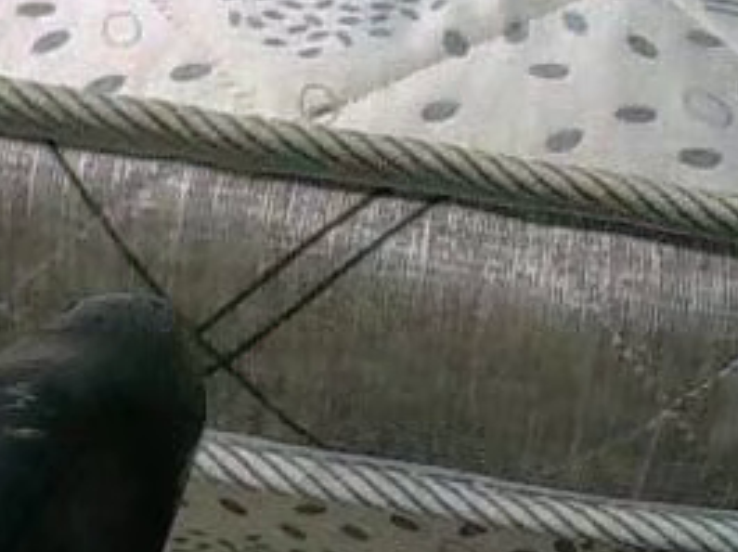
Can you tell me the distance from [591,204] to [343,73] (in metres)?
0.062

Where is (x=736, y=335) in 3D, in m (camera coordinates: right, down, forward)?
(0.073, 0.012, 0.219)

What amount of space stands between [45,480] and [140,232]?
0.166 meters

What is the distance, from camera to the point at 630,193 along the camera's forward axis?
22.3 centimetres

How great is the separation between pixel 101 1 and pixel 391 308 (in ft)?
0.324

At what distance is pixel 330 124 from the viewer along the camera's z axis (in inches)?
9.32

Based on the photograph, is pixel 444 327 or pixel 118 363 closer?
pixel 118 363

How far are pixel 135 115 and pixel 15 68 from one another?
35 millimetres

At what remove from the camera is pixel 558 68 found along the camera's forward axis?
0.808 feet

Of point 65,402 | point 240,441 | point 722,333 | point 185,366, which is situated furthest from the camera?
point 240,441

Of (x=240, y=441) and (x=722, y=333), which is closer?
(x=722, y=333)

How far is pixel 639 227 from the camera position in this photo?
224mm

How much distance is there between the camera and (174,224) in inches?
9.15

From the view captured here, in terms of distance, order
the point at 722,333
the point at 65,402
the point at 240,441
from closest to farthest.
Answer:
the point at 65,402, the point at 722,333, the point at 240,441

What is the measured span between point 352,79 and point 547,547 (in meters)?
0.118

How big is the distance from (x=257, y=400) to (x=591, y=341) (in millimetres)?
73

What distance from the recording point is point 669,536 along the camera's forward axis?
0.779 feet

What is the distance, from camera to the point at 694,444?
229 millimetres

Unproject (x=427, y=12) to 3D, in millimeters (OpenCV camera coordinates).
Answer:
(14, -60, 258)

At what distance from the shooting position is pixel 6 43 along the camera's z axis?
0.252 m

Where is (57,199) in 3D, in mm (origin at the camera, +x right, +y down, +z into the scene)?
(-62, -15, 235)

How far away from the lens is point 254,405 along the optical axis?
24.6cm
